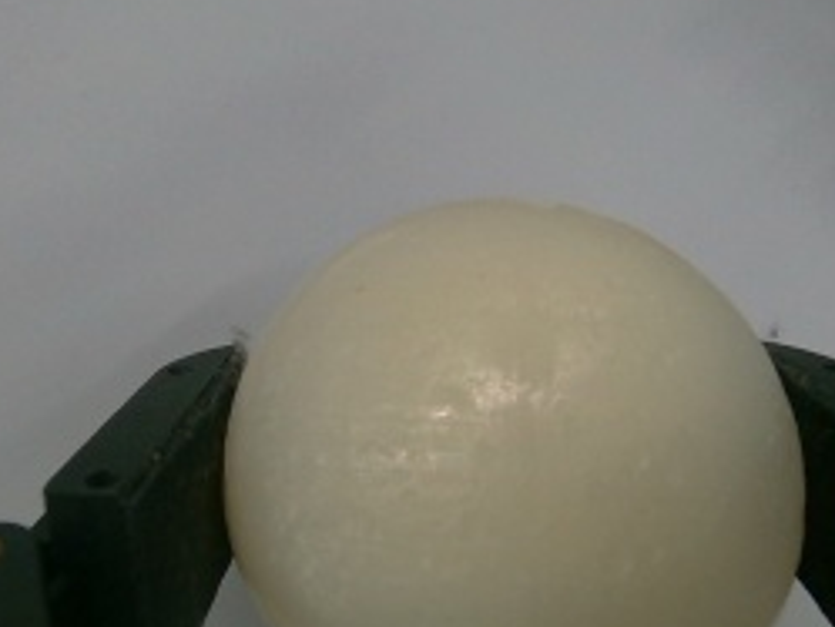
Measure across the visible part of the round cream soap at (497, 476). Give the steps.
True size ≈ 6.1 cm
Opposite edges: (226, 476), (799, 476)
Size in pixels = 799 − 226 = 573 px
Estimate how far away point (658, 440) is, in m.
0.070
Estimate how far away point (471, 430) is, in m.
0.069
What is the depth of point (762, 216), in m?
0.155
